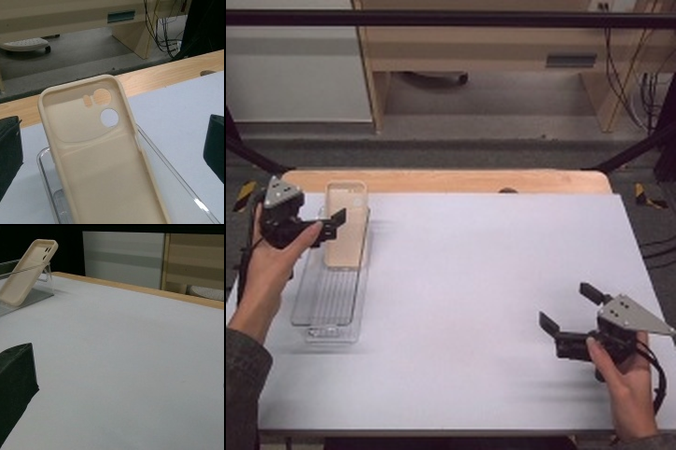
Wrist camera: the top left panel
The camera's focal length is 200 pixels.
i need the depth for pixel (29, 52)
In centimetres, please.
172.6 cm, roughly.
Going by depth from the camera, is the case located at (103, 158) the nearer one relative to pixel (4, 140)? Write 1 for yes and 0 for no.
0
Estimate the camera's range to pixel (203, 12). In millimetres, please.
Close to 1315 mm.
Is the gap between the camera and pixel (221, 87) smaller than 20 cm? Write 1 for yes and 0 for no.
0
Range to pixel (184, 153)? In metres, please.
Estimated at 0.273 m.
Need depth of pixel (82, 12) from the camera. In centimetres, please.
Roughly 126.0 cm from the viewpoint.
